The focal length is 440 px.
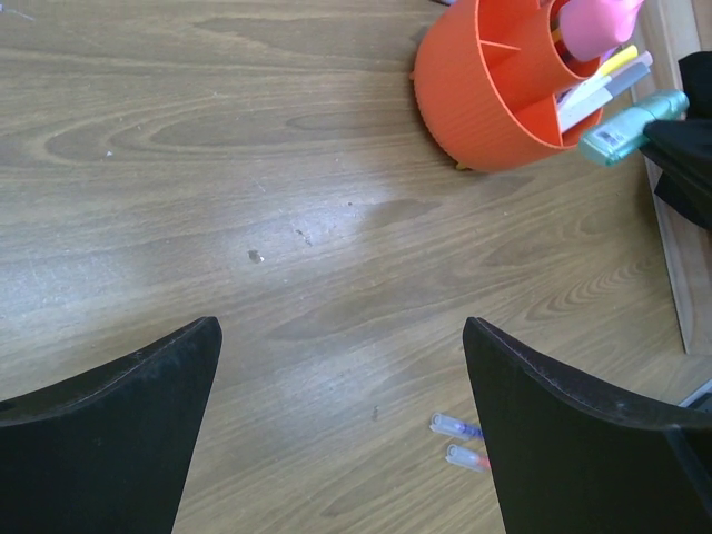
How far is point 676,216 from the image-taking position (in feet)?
1.831

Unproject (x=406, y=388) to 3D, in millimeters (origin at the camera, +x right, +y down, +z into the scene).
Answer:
(39, 96, 357)

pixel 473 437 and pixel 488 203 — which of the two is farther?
pixel 488 203

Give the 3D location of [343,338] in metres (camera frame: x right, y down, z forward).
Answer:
(-0.012, 0.051, 0.333)

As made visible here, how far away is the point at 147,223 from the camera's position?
27.3 centimetres

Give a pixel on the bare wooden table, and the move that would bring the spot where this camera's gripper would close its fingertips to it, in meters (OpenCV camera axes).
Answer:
[223, 168], offset (-0.087, -0.090, 0.150)

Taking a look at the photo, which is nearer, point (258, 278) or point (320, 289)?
point (258, 278)

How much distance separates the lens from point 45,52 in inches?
9.99

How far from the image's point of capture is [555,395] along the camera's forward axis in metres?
0.082

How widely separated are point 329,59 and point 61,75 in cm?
18.7

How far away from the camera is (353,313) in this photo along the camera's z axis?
13.35 inches

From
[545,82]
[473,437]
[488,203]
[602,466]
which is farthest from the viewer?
[488,203]

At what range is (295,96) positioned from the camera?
0.330 m

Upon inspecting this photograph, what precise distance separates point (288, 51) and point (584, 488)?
34.3 centimetres

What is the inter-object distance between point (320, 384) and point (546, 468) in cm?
24.8

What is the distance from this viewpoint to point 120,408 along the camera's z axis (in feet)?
0.293

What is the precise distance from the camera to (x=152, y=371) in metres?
0.103

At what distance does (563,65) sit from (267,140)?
0.713 ft
